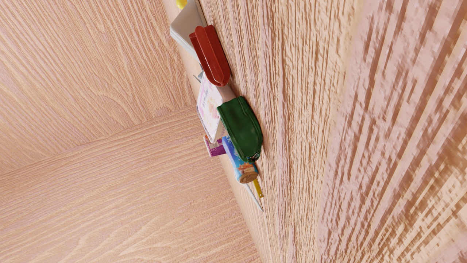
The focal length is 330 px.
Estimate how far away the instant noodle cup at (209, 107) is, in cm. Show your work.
Edges: (202, 72), (214, 143)
True span parallel to the image plane ≈ 18.9 cm
Span in pixels = √((214 - 202)² + (143 - 72)²) = 72 px
Distance from the camera = focal length × true span / span in pixels = 330 × 18.9 / 72 = 86.6 cm
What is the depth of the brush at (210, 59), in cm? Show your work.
Edges: (199, 25), (223, 86)
True span parallel to the image plane ≈ 15.3 cm
Span in pixels = √((223 - 199)² + (86 - 25)²) = 66 px
Distance from the camera = focal length × true span / span in pixels = 330 × 15.3 / 66 = 76.5 cm
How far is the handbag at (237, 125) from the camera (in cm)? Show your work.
Edges: (230, 100), (257, 159)
True span parallel to the image plane ≈ 14.7 cm
Span in pixels = √((257 - 230)² + (159 - 100)²) = 65 px
Distance from the camera = focal length × true span / span in pixels = 330 × 14.7 / 65 = 74.6 cm
